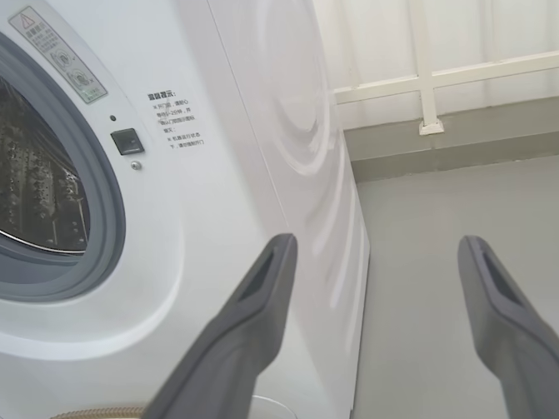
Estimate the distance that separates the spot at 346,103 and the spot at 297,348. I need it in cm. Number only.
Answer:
98.6
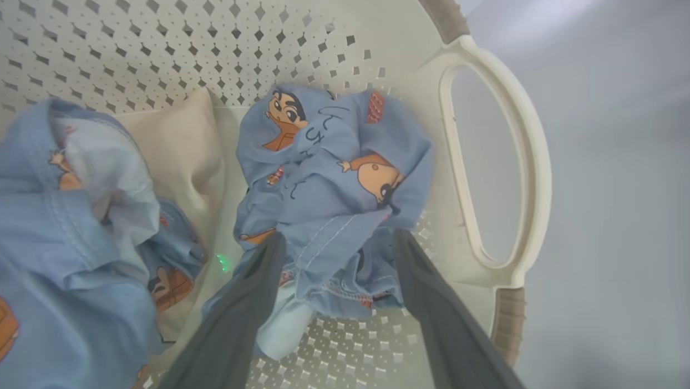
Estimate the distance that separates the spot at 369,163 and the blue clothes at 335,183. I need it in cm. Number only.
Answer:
1.9
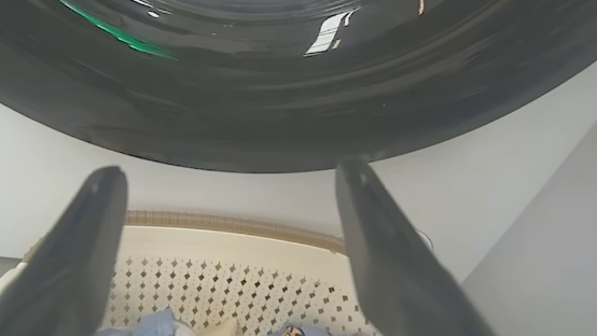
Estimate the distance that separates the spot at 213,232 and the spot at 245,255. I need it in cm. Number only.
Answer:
3.7
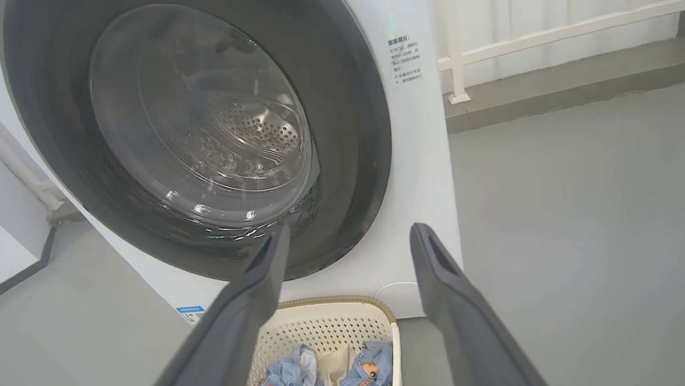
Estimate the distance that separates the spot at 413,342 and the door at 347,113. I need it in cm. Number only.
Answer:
44.7
